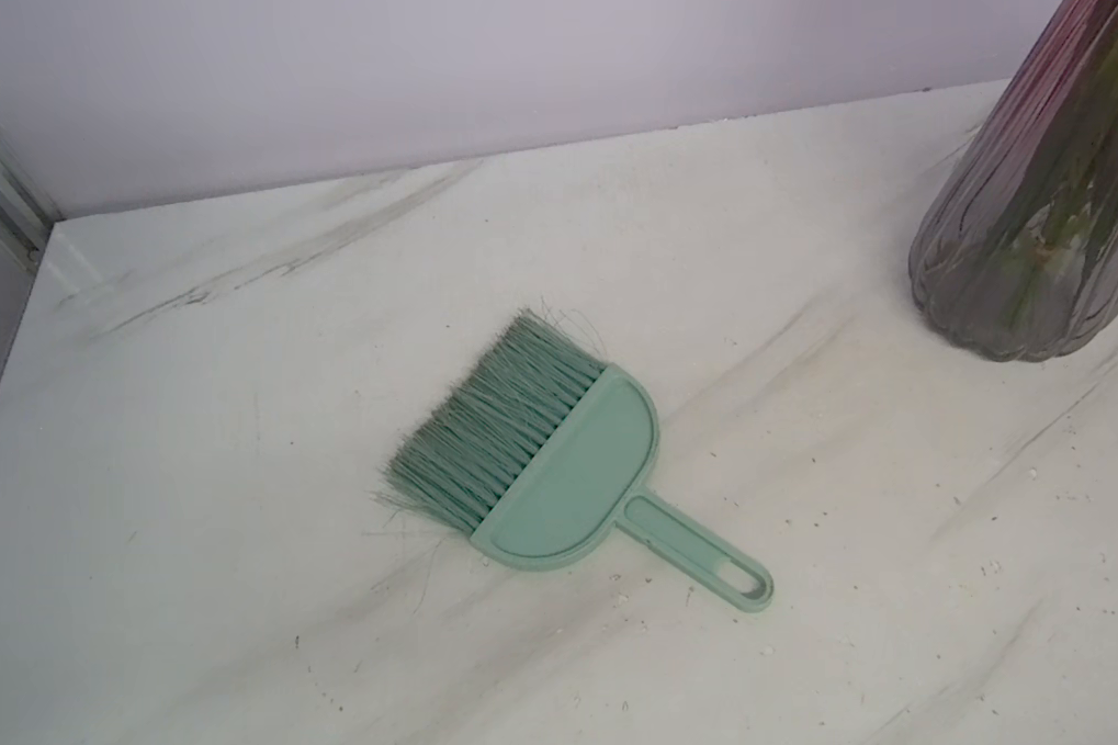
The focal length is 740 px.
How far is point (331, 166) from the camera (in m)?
0.536
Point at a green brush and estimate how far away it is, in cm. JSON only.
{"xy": [526, 464], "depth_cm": 38.2}
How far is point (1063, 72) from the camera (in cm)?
29.8
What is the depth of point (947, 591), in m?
0.339
